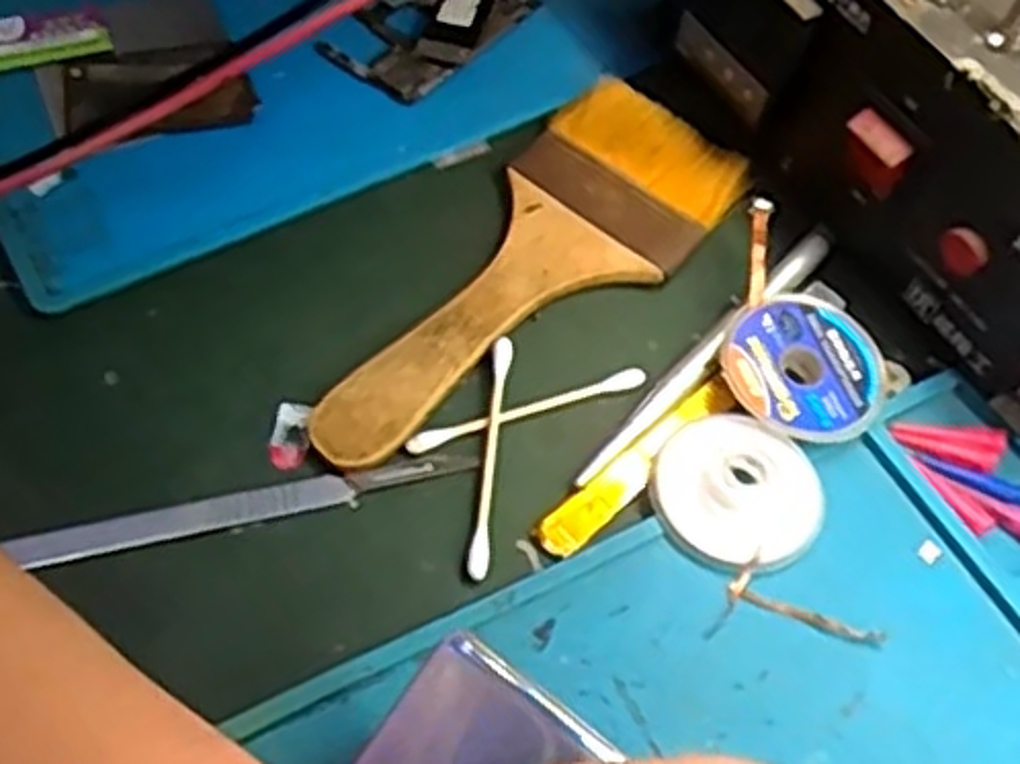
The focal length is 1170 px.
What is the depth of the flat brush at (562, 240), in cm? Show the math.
Edges: (675, 115), (342, 470)
Physical size across the line of sight ≈ 14.4 cm
Size in pixels = √((675 − 342)² + (470 − 115)²) = 487 px
Depth = focal length × physical size / size in pixels = 1170 × 14.4 / 487 = 34.6 cm
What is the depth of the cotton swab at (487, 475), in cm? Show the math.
Edges: (502, 336), (474, 582)
Physical size across the line of sight ≈ 6.7 cm
Size in pixels = √((502 − 474)² + (582 − 336)²) = 248 px
Depth = focal length × physical size / size in pixels = 1170 × 6.7 / 248 = 31.6 cm
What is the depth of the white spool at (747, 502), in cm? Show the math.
Edges: (648, 494), (825, 494)
Physical size across the line of sight ≈ 4.6 cm
Size in pixels = 825 − 648 = 177 px
Depth = focal length × physical size / size in pixels = 1170 × 4.6 / 177 = 30.4 cm
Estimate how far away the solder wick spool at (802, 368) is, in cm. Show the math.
Edges: (720, 368), (885, 368)
Physical size across the line of sight ≈ 4.6 cm
Size in pixels = 885 − 720 = 165 px
Depth = focal length × physical size / size in pixels = 1170 × 4.6 / 165 = 32.6 cm
